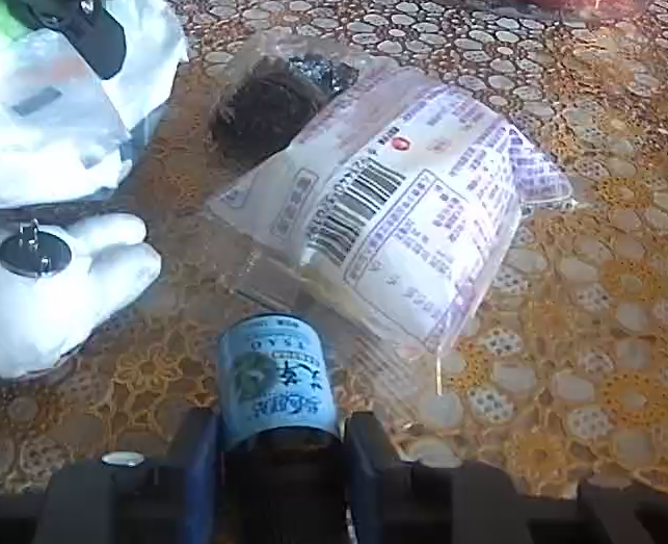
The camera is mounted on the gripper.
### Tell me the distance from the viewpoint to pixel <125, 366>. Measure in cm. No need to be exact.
Estimated at 19 cm.

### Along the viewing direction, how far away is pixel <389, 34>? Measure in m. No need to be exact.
Estimated at 0.33 m.

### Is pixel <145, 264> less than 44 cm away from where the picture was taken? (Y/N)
Y

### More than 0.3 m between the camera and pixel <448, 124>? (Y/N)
N

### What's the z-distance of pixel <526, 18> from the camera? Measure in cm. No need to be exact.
Roughly 35 cm.

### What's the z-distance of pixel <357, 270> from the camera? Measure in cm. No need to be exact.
Close to 17 cm.

